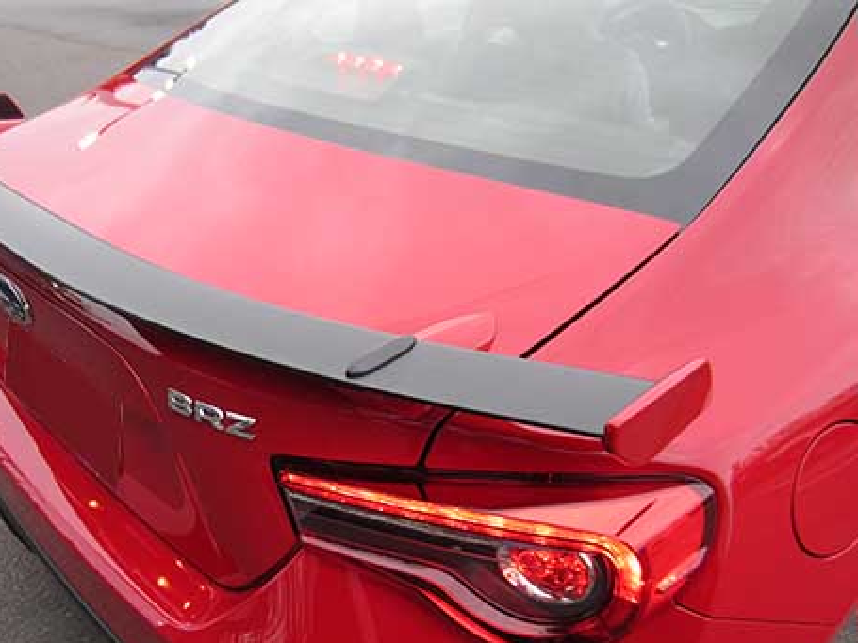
Input: Please report the distance between the lens and the tail light lens at (517, 547). In metres, please.
Output: 1.48
